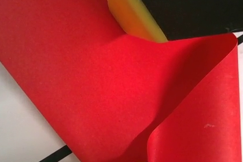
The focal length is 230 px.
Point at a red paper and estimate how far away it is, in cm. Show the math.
Pixel: (192, 125)
Edge pixels: (12, 76), (237, 76)
Size in the image = 237 - 12 = 225 px
Real size ≈ 10.2 cm
Depth = focal length · real size / size in the image = 230 · 10.2 / 225 = 10.4 cm
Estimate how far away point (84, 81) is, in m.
0.096
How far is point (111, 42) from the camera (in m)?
0.104
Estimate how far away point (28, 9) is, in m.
0.094
